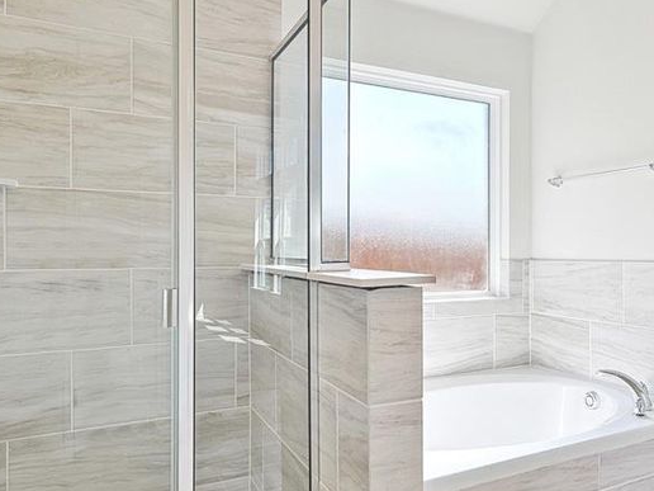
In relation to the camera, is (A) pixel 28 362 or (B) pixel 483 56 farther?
(B) pixel 483 56

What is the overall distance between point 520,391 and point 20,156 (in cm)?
222

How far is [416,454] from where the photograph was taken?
1.40m

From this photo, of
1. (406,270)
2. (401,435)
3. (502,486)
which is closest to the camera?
(401,435)

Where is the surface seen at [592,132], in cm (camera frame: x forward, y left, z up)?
(264, -129, 55)

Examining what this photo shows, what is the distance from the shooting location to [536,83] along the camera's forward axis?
3.00 meters

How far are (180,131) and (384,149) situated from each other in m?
1.46

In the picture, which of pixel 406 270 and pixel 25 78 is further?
pixel 406 270

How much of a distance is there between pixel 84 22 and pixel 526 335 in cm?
250

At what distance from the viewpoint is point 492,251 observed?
3.03 meters

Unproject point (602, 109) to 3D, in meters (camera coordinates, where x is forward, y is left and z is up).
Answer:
(2.59, -1.31, 0.64)

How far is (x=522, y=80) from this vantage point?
9.90 ft

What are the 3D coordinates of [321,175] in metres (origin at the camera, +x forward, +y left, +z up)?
(1.67, 0.01, 0.20)

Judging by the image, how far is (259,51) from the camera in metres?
1.60

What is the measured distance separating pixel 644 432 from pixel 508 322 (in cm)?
109

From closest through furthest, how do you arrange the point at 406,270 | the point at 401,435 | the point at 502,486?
the point at 401,435 < the point at 502,486 < the point at 406,270

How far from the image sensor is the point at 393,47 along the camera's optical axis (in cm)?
272

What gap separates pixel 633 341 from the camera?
241cm

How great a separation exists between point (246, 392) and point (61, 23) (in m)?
1.03

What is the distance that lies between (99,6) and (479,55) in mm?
1994

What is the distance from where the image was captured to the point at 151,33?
150 centimetres

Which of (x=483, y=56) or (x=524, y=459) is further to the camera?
(x=483, y=56)

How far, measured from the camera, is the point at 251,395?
1.56 meters
